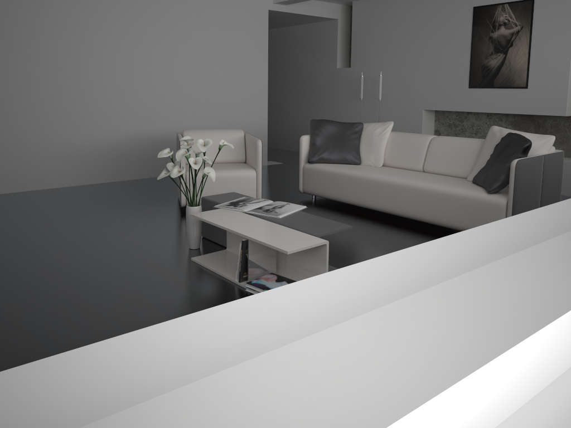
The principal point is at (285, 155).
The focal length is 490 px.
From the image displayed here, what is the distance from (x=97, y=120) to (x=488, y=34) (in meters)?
4.78

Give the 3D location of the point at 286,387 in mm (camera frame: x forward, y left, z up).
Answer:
(328, -1, -155)

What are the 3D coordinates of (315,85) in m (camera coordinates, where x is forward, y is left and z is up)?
(8.46, -0.52, 1.20)

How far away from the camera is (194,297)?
267 cm

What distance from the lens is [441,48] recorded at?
21.3ft

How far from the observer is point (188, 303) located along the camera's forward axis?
260 cm

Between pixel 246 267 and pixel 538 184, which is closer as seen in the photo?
pixel 246 267

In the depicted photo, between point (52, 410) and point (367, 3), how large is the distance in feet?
24.9

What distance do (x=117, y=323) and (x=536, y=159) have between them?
3033 millimetres

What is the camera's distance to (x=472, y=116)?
652 centimetres

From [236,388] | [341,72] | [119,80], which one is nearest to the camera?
[236,388]

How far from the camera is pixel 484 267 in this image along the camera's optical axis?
555mm

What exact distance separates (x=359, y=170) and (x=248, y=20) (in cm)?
327

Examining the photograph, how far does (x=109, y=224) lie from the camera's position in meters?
4.09

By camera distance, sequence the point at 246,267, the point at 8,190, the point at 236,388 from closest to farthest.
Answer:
the point at 236,388 < the point at 246,267 < the point at 8,190

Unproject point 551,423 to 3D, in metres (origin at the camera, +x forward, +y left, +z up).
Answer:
(0.39, -0.21, -0.21)

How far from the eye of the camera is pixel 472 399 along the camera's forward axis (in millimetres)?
352

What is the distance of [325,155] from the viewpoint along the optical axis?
4.99 m

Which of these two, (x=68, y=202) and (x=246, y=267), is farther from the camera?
(x=68, y=202)

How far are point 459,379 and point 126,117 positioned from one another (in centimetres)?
600

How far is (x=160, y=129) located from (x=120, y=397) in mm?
6024

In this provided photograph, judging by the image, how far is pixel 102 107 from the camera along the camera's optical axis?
18.9ft

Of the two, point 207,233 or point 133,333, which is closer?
point 133,333
